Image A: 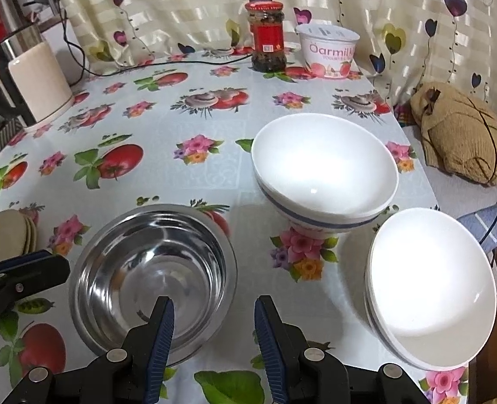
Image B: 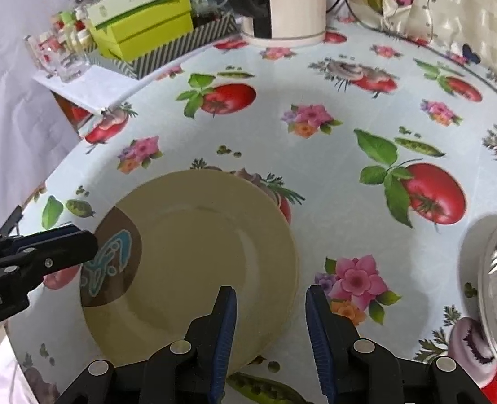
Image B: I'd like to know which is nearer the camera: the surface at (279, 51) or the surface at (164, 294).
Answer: The surface at (164, 294)
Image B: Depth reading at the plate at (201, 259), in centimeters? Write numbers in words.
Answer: Eighteen centimetres
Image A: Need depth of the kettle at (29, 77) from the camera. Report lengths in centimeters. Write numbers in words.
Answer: Thirty-six centimetres
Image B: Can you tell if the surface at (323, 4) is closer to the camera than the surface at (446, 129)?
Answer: No
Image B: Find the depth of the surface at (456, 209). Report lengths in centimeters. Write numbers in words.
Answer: Nineteen centimetres
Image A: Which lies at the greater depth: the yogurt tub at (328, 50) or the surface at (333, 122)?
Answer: The yogurt tub at (328, 50)
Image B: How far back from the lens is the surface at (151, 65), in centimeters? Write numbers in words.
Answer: Thirty-nine centimetres
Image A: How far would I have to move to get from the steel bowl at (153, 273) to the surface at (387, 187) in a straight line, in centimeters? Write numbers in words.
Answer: Twenty centimetres
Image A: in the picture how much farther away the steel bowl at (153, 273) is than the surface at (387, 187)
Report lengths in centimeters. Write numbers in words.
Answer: Three centimetres
